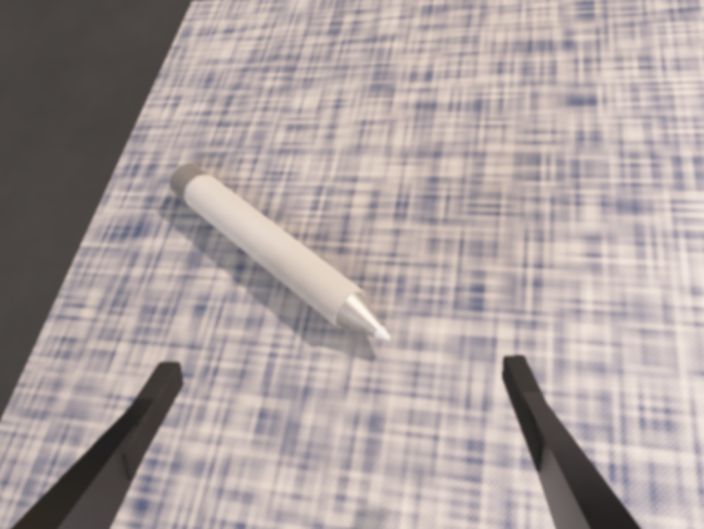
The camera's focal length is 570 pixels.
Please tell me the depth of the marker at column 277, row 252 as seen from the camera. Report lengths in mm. 228
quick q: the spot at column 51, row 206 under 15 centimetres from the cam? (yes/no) no
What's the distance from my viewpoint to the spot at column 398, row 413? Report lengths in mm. 204
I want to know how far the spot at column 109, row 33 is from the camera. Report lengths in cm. 35.6
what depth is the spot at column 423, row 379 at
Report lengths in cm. 20.7
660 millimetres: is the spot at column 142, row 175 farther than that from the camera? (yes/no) no
